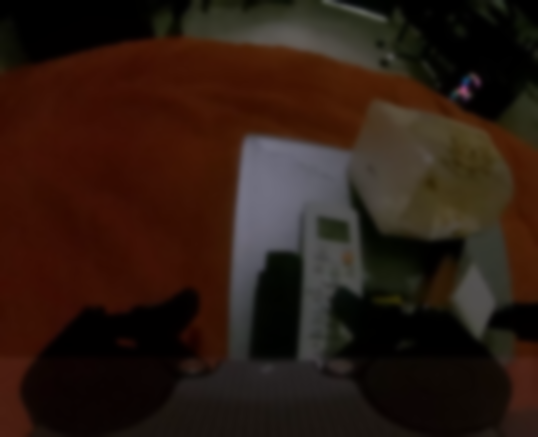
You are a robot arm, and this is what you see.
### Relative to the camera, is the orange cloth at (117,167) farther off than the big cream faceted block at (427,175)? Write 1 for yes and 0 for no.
1

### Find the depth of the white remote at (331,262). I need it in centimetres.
17

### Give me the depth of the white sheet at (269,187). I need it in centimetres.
20

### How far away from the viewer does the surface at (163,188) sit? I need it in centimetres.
23

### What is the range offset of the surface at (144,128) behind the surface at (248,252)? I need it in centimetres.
7

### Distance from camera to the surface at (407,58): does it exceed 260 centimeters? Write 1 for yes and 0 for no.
0

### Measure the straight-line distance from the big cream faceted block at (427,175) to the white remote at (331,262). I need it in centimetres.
9

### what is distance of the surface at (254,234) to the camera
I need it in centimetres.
18

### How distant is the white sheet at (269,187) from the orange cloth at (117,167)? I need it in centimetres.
17

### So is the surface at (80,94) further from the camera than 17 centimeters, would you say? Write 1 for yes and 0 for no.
1

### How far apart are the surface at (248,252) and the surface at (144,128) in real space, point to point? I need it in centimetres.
20

